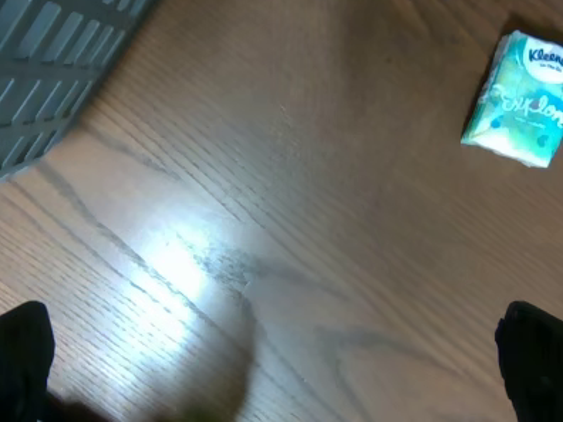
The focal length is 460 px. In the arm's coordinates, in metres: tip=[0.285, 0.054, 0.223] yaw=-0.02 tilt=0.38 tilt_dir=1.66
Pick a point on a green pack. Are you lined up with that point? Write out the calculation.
Green pack: pixel (529, 98)
Spot straight below the gripper: (282, 188)
Gap right in the picture ≈ 0.152 m
Gap up in the picture ≈ 0.063 m
Picture right, in the arm's axes = (cos(yaw), sin(yaw)) = (cos(-0.02), sin(-0.02)) = (1.000, -0.020)
Picture up, in the arm's axes = (-sin(yaw), cos(yaw)) = (0.020, 1.000)
Move = gap right × picture right + gap up × picture up = 0.152 × (1.000, -0.020) + 0.063 × (0.020, 1.000) = (0.153, 0.060) m
New position = tip + move = (0.285, 0.054) + (0.153, 0.060) = (0.438, 0.114) m
Distance to move = √(0.153² + 0.060²) = 0.164 m
Lined up (within 0.02 m)? 0.164 ≥ 0.02, so no
